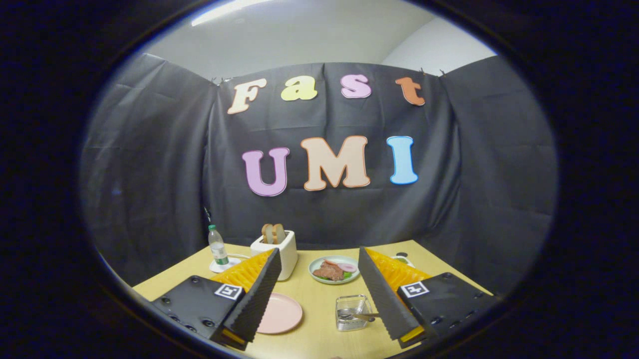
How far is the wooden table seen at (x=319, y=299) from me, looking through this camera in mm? 397
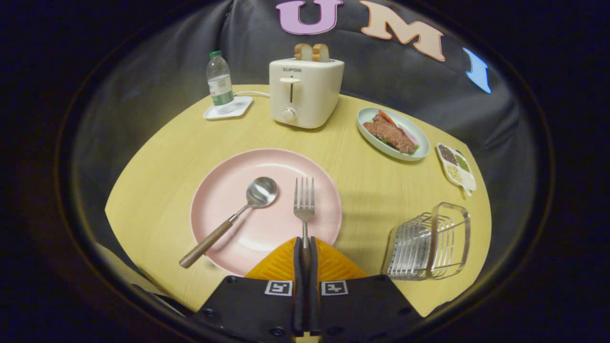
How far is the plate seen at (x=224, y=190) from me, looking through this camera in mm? 227
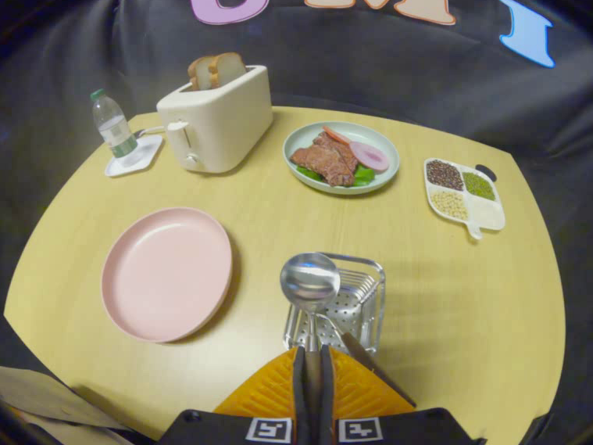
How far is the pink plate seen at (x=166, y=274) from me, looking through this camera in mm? 326
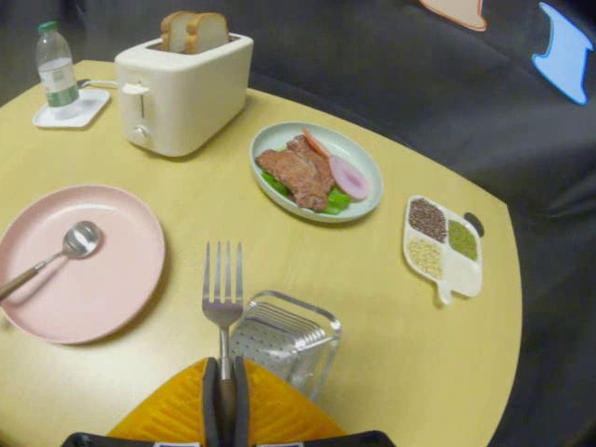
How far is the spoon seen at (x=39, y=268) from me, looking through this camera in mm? 235
